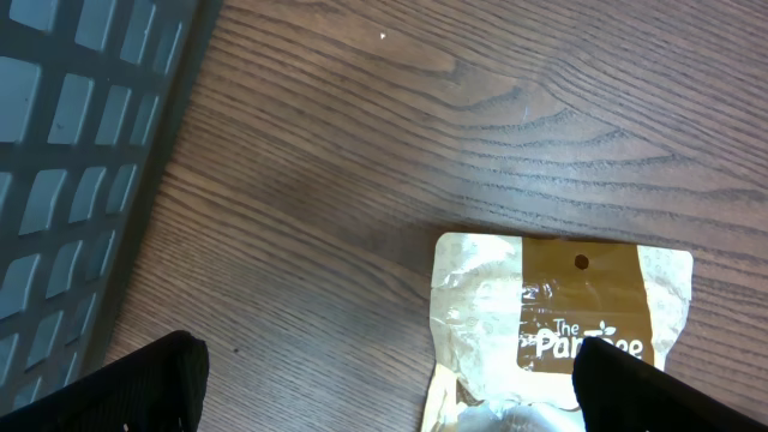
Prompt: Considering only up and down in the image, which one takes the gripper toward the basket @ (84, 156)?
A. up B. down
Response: A

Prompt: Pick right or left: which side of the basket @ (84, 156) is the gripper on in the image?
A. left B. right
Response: B

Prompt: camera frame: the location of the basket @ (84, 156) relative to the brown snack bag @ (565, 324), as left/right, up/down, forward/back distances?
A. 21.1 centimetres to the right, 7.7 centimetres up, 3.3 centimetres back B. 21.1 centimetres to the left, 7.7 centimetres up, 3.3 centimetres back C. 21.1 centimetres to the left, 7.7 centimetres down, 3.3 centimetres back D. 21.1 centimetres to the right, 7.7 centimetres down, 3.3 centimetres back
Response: B

